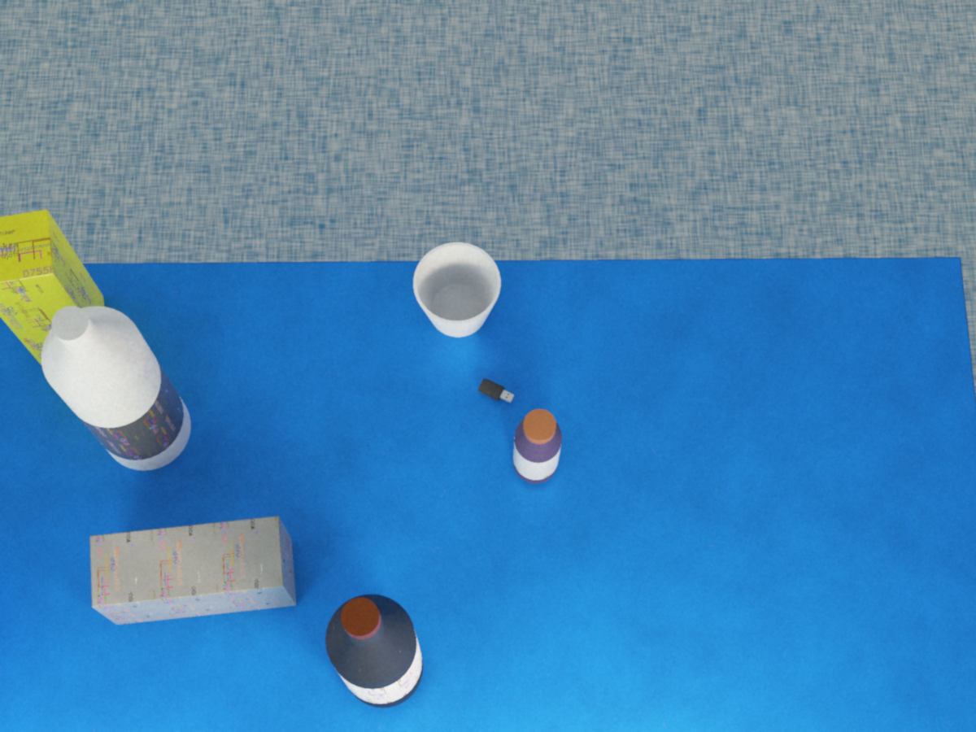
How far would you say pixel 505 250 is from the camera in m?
2.432

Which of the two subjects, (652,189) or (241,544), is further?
(652,189)

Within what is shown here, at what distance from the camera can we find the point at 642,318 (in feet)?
5.348

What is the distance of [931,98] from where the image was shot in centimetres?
251.4

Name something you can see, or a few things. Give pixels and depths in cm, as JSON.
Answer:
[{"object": "box", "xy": [192, 570], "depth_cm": 144.4}, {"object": "plug", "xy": [494, 390], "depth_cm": 159.4}]

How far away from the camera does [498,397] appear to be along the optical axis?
1592mm

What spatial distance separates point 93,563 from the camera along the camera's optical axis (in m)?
1.446

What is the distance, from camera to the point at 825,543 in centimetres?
155.8

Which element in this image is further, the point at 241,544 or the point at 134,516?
the point at 134,516

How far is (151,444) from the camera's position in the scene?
150.9 cm

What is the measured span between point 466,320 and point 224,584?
34.3 centimetres

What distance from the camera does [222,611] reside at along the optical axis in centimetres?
152.3

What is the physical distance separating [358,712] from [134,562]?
255 millimetres

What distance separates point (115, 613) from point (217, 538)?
124 mm

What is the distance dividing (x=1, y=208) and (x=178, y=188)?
273 mm

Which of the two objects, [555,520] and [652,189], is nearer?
[555,520]

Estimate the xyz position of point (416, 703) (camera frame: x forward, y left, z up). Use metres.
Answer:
(1.509, 0.068, -0.321)

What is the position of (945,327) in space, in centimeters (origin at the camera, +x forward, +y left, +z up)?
(162.8, -46.8, 4.0)
